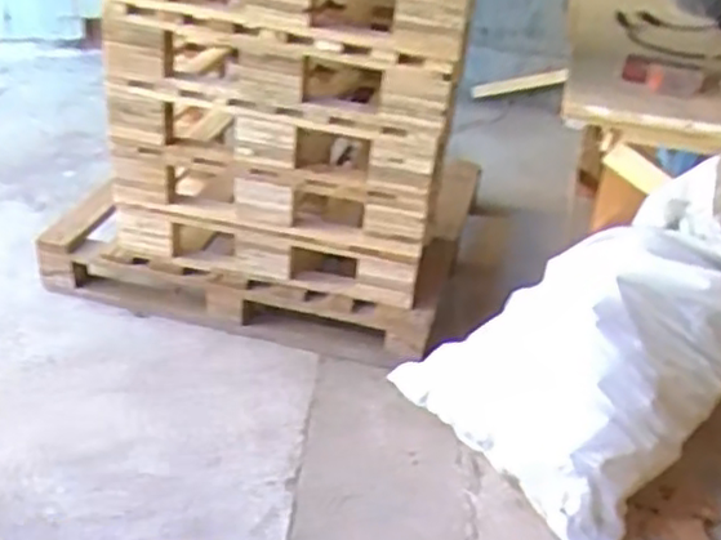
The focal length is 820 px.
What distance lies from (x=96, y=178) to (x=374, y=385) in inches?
57.36

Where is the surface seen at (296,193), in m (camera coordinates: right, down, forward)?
(-0.135, -0.159, 1.737)

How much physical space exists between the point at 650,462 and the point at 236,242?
3.324 feet

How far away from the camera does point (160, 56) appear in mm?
1675

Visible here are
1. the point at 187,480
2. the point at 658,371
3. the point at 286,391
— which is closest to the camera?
the point at 658,371

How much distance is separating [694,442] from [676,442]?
28.8 centimetres

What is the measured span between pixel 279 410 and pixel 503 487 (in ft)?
1.531

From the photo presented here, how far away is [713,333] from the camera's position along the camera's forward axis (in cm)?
138.4

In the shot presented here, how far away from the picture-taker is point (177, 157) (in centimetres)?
177.8

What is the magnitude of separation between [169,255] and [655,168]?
1.072 metres

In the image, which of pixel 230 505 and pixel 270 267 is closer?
pixel 230 505

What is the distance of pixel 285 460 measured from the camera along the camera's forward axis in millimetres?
1522

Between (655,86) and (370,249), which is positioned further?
(370,249)

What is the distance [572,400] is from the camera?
1.330 m

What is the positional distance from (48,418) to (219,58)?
0.994m

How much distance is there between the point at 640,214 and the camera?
1.574 meters

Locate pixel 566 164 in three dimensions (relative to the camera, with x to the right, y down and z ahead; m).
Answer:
(0.705, -0.360, 2.816)

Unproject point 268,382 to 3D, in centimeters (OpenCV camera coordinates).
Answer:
(-19.3, 23.6, 171.8)

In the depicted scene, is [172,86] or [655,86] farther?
[172,86]

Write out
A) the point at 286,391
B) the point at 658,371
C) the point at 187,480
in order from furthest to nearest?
the point at 286,391
the point at 187,480
the point at 658,371

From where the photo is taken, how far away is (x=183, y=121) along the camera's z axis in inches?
79.12

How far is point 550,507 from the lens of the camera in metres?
1.324

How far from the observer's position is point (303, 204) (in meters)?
1.755
